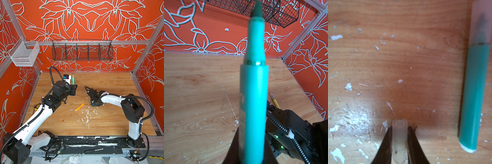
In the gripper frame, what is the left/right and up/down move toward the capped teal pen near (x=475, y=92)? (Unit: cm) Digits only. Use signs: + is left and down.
(-7, -4)

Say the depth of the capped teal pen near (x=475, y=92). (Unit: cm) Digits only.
8

